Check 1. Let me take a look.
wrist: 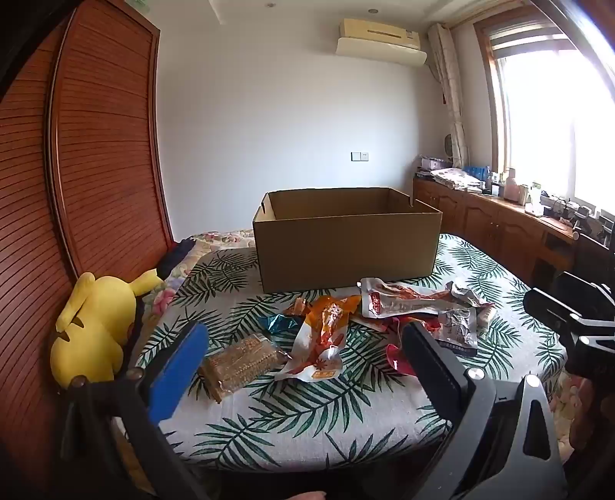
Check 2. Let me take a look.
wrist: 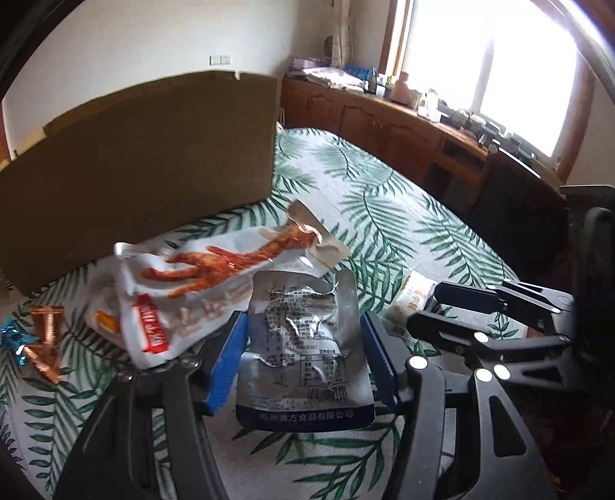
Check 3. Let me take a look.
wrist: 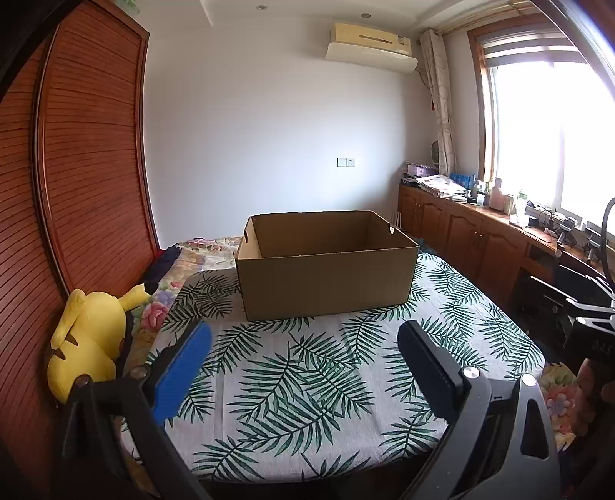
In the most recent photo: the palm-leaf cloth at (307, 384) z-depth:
0.27 metres
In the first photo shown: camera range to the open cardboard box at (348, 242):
0.34 metres
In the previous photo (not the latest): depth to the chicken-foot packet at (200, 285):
0.13 metres
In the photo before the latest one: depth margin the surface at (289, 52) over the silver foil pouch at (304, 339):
1.41 metres
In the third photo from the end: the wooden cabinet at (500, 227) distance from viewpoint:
1.10 metres
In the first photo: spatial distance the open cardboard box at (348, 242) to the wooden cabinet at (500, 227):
1.40 metres
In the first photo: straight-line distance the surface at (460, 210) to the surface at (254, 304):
1.77 metres
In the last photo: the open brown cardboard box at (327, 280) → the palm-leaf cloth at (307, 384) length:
0.16 metres
